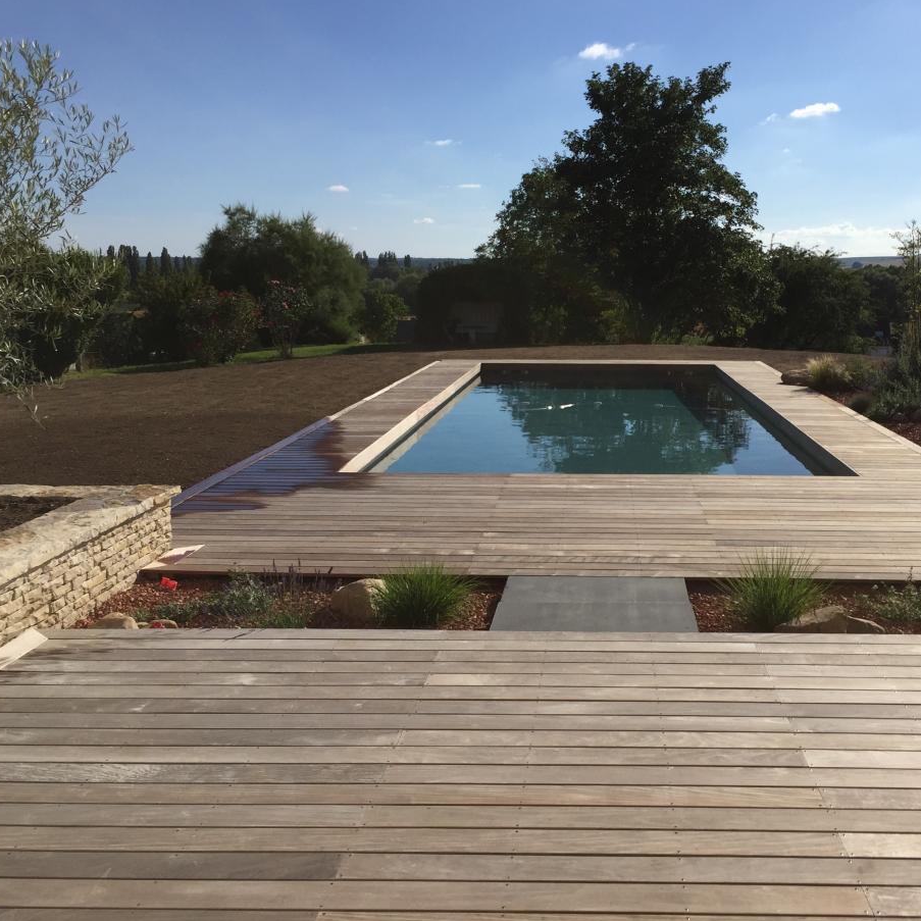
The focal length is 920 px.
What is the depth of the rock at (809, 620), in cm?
348.0
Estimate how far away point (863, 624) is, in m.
3.486
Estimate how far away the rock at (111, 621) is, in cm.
348.2
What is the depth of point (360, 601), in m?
3.641
